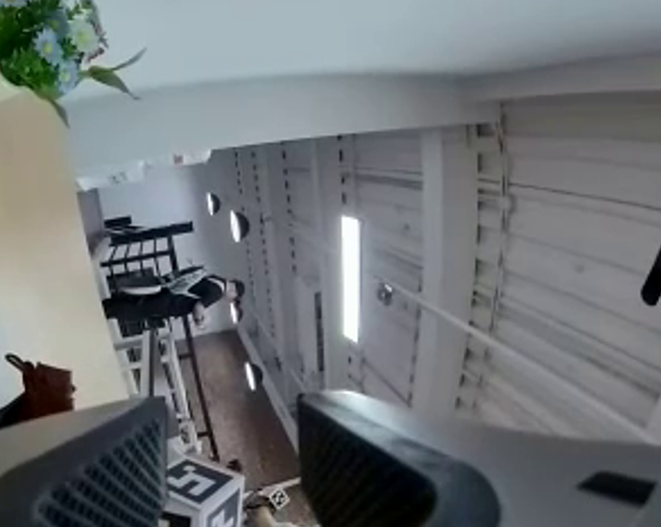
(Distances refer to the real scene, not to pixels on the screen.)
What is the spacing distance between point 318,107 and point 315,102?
0.024 m

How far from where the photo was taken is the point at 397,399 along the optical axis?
13.143ft

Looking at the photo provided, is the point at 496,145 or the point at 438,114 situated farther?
the point at 496,145

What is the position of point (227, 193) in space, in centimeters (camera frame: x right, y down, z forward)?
(-164.2, -115.0, 529.6)

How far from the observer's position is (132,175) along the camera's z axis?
6.286ft

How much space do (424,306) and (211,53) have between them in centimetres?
228.8

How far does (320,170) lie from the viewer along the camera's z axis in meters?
3.994

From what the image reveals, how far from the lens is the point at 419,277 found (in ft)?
10.691

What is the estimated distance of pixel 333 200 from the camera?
13.668 ft

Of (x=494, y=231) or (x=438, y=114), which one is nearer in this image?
(x=438, y=114)

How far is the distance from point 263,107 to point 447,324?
2.170 m

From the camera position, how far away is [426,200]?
242.1 centimetres

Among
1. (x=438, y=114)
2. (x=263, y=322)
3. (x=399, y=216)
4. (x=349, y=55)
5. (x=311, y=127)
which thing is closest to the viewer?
(x=349, y=55)

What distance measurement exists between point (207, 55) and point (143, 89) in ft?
1.443

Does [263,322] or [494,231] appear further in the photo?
[263,322]

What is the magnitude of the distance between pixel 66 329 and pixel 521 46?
154.9cm

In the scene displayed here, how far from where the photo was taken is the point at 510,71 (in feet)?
4.940

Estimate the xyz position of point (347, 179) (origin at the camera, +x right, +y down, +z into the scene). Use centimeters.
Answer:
(22.0, -97.5, 400.4)

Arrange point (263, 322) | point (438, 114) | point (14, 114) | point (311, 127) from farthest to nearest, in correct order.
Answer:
point (263, 322) → point (438, 114) → point (311, 127) → point (14, 114)

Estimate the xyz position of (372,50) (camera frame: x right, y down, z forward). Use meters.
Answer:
(0.167, -0.682, 1.018)

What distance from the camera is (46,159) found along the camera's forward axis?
498 mm

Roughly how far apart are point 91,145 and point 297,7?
98.1 cm

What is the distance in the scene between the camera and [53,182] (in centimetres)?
52.8
